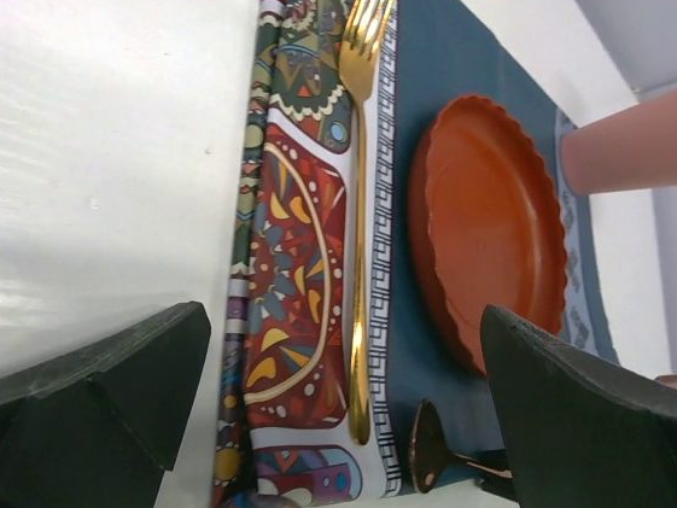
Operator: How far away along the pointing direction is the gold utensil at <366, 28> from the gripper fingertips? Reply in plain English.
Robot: Estimated 15 cm.
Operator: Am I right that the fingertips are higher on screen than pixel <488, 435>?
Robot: Yes.
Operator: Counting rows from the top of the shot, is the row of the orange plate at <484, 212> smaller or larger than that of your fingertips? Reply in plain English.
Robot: The row number is smaller for the orange plate at <484, 212>.
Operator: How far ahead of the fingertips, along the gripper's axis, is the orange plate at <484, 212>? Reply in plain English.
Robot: 13 cm along the approach axis.
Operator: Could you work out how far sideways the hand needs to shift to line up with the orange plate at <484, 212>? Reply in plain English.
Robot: 9 cm to the right, approximately.
